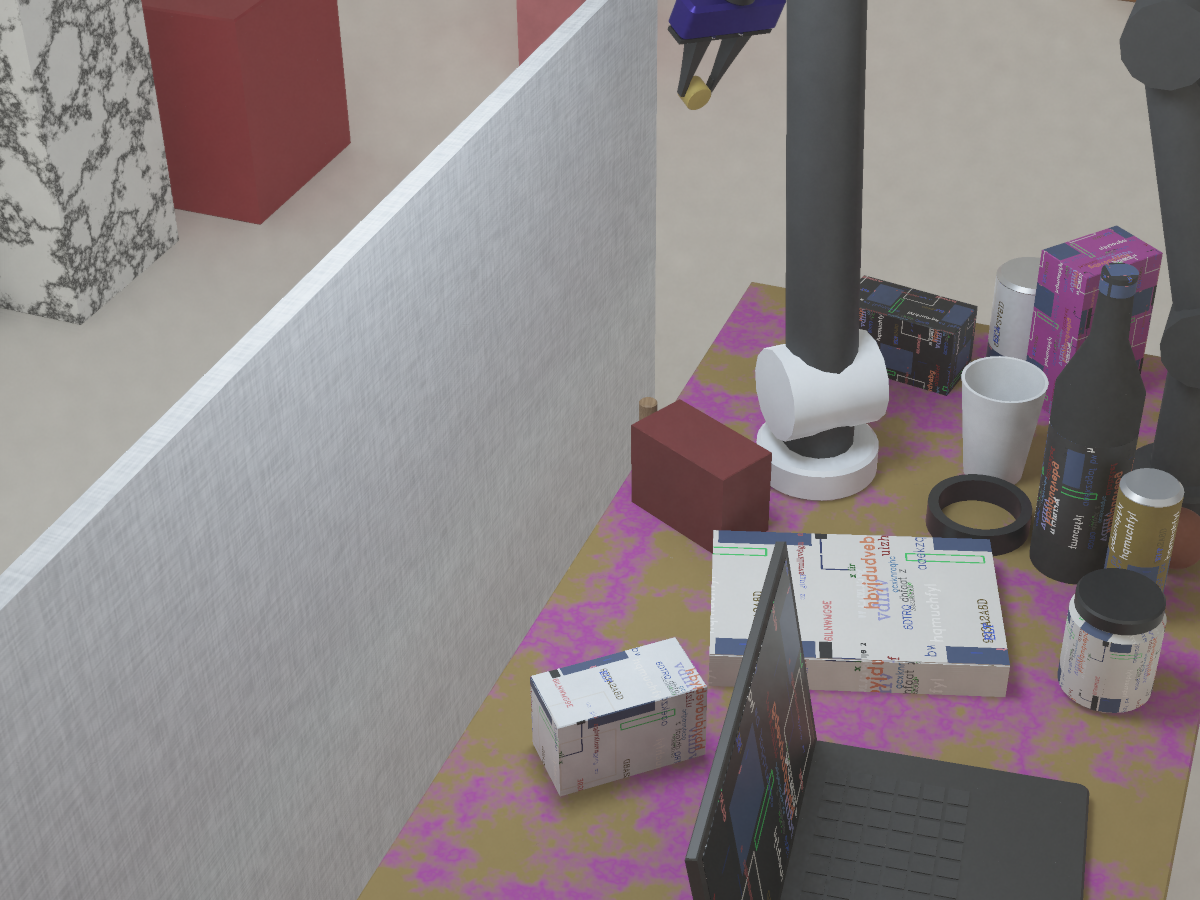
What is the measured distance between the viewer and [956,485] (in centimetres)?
179.0

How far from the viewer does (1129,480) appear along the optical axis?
1603 millimetres

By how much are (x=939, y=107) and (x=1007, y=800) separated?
9.223ft

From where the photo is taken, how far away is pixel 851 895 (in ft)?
4.57

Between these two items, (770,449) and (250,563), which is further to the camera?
(770,449)

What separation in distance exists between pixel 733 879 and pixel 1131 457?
0.60m

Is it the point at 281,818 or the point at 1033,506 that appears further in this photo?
the point at 1033,506

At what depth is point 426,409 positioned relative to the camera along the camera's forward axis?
165.1cm

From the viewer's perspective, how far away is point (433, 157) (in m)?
1.59

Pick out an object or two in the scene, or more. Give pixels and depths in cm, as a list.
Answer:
- box (918, 333): 192.9 cm

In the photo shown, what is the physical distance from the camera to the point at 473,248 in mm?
1677

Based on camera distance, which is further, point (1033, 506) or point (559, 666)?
point (1033, 506)

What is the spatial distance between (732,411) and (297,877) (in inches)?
25.63

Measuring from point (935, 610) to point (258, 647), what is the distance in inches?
22.63

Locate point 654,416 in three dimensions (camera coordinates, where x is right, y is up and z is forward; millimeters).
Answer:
(51, 31, 1766)

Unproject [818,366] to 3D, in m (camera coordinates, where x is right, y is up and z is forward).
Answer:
(0.201, 0.077, 1.748)

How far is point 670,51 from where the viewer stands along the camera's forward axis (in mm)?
4318

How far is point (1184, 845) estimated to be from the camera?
2.34 metres
